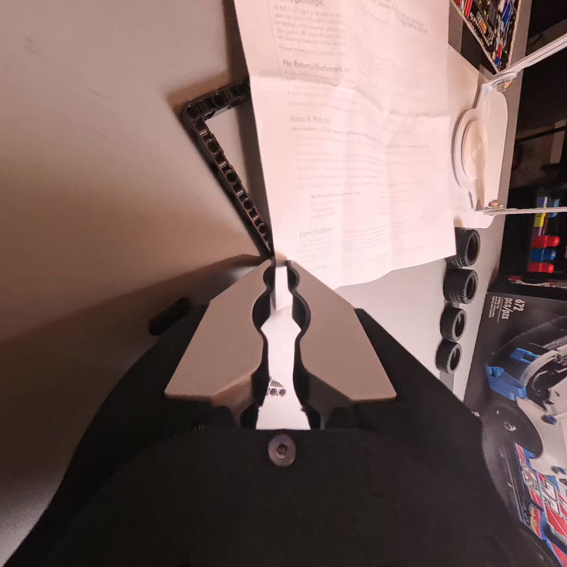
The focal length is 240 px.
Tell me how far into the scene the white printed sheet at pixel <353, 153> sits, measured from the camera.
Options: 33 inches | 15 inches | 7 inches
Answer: 7 inches
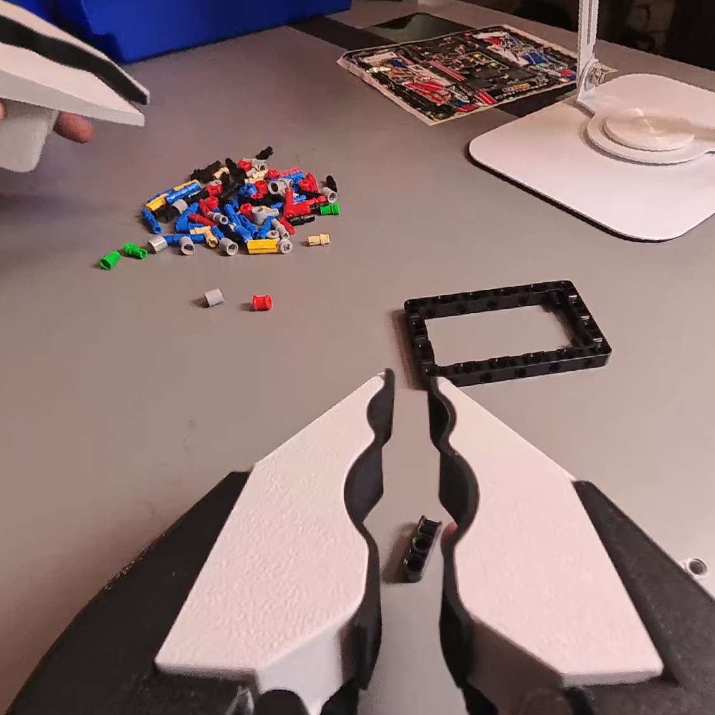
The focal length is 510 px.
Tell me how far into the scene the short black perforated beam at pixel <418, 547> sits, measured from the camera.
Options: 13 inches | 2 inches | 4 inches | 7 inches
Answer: 7 inches
